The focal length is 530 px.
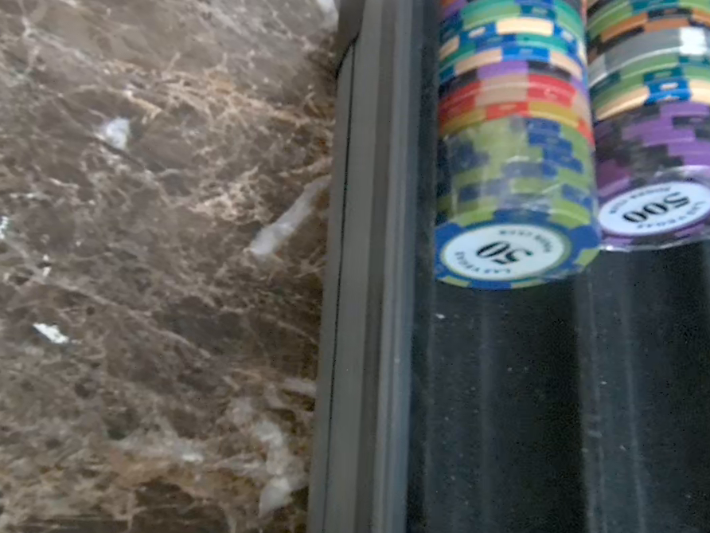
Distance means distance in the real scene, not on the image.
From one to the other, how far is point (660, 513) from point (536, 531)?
0.040m

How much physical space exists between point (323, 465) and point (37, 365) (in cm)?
6.7

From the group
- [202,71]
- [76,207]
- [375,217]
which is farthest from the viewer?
[202,71]

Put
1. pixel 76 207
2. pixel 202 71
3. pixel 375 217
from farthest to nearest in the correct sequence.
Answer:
pixel 202 71 > pixel 76 207 > pixel 375 217

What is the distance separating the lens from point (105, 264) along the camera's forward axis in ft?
0.406

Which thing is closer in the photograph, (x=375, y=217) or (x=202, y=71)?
(x=375, y=217)

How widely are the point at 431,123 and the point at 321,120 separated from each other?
44 mm

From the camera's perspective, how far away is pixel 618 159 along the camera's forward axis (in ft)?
0.457

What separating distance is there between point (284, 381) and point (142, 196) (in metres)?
0.056

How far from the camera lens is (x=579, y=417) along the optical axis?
0.124 m

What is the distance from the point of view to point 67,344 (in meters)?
0.115

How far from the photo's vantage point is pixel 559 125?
11.9cm

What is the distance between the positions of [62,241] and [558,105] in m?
0.115

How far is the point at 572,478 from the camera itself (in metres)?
0.121

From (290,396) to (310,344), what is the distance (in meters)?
0.014

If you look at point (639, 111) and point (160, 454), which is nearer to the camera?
point (160, 454)

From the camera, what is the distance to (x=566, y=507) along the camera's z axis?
0.396 feet

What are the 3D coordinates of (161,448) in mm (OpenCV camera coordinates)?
(-44, 39, 115)

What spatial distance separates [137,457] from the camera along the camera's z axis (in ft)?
0.370

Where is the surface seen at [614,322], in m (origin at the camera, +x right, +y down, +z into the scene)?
(0.073, 0.016, 0.159)

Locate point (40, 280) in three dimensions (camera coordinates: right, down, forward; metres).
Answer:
(-0.073, 0.003, 0.117)

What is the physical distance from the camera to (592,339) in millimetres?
131

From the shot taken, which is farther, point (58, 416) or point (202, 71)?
point (202, 71)
